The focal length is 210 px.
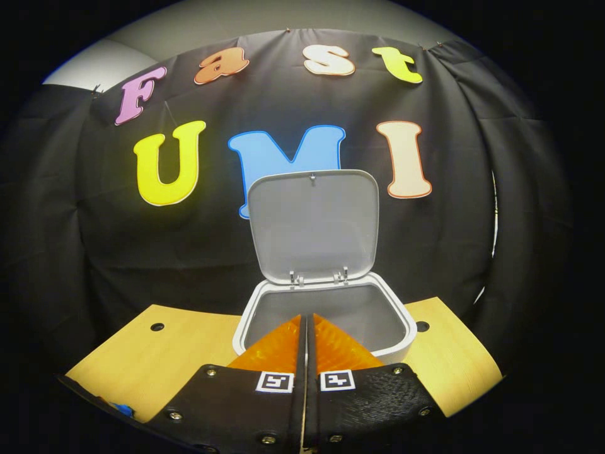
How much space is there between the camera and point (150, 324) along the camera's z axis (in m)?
0.475

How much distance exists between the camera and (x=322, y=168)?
560mm

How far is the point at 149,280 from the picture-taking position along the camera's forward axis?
59.8 centimetres

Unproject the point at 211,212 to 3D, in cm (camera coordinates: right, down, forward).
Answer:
(-27.9, -5.3, 57.6)

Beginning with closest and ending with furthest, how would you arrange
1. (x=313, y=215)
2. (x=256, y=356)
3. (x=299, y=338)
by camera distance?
(x=256, y=356) → (x=299, y=338) → (x=313, y=215)

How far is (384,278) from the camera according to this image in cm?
62.9

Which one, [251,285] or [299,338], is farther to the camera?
[251,285]

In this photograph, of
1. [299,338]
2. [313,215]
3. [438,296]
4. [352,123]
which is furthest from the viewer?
[438,296]

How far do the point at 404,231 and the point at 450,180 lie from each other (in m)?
0.274

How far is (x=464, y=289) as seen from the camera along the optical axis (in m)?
0.600

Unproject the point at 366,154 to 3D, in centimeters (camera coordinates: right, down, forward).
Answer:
(19.0, -24.8, 55.3)

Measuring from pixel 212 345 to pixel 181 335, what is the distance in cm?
12.6

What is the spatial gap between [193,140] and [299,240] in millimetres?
529

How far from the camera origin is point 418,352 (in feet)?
1.147

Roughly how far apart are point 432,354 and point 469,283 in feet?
1.512

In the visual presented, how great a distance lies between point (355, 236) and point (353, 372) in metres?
0.248

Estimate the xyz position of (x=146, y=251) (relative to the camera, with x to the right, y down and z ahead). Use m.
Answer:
(-0.576, 0.096, 0.578)

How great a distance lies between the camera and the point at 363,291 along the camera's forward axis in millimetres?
308

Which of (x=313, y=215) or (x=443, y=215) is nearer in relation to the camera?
(x=313, y=215)

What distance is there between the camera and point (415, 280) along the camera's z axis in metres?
0.626

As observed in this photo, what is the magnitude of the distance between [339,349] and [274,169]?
0.547m

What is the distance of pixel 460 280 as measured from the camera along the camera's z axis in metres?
0.598
